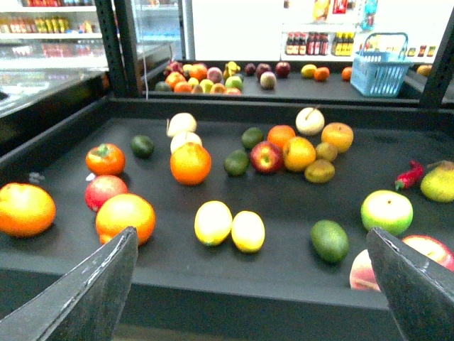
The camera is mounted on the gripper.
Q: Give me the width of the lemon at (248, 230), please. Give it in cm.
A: approx. 5.9cm
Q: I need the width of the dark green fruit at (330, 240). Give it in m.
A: approx. 0.057m
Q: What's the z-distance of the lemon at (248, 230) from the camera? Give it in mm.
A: approx. 478mm
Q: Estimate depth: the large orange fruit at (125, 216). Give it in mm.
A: approx. 459mm
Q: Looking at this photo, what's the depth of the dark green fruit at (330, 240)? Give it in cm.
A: approx. 45.8cm
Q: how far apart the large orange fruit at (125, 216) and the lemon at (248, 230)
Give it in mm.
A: approx. 205mm
